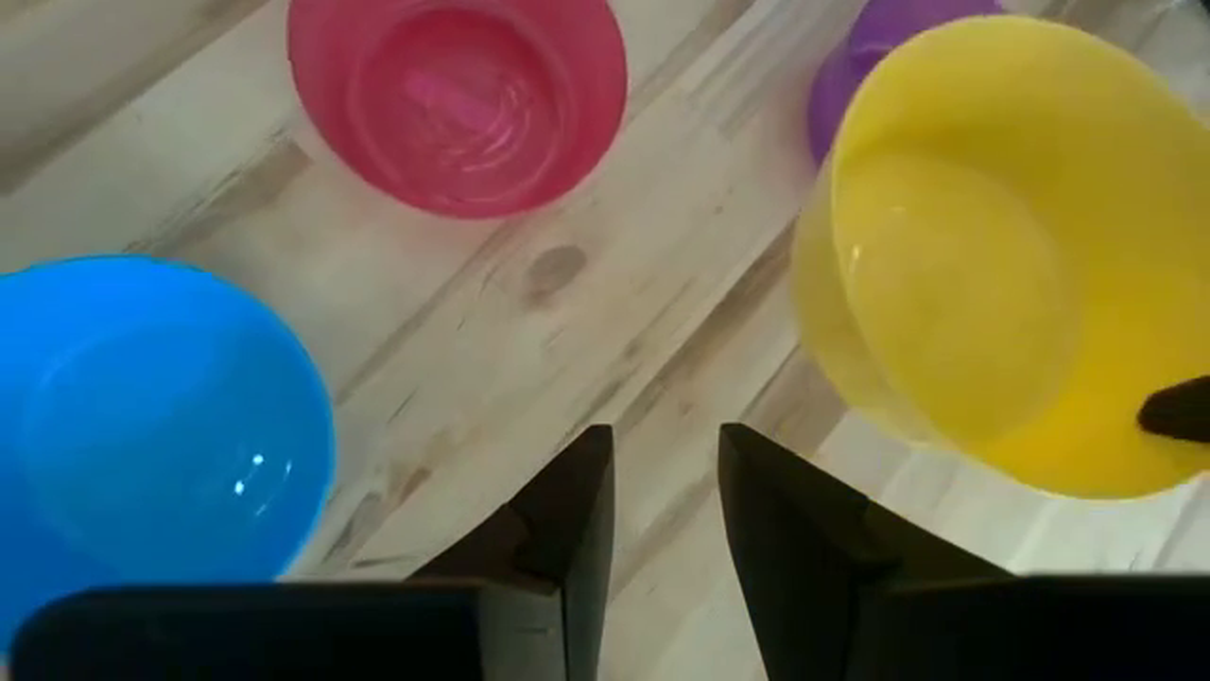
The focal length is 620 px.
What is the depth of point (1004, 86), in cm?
16.8
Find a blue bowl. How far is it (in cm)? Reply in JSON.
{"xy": [171, 447], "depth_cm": 22.1}
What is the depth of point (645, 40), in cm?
28.7
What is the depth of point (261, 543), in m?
0.212
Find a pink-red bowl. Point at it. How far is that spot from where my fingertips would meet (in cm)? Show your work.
Where the fingertips would meet: at (678, 450), depth ≈ 10.9 cm
Pink-red bowl: at (464, 91), depth ≈ 25.9 cm
Forward = object depth - fingertip depth = 25.9 - 10.9 = 15.0 cm
Right of the fingertips ≈ -7.6 cm
Down from the fingertips ≈ -12.6 cm
Straight-line distance = √(forward² + right² + down²) = √(15.0² + (-7.6)² + (-12.6)²) = 21.0 cm
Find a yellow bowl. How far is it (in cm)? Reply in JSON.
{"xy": [1002, 246], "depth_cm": 18.4}
